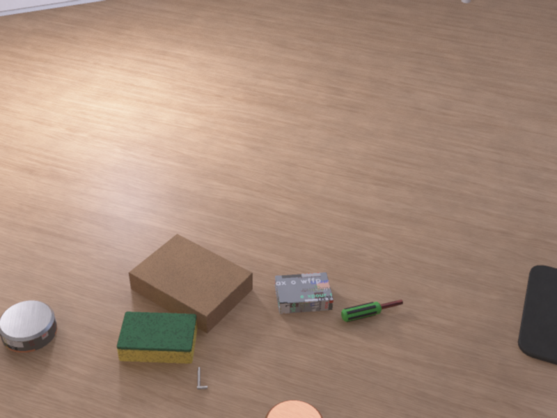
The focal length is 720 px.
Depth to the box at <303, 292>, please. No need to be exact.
1197 mm
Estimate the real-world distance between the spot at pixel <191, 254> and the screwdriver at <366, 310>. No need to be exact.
311 mm
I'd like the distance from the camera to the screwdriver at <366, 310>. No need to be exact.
1179 mm
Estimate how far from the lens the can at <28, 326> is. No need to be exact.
1111 mm
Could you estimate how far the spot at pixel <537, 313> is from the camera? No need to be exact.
1197 mm
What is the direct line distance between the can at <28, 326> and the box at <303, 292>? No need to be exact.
438 mm
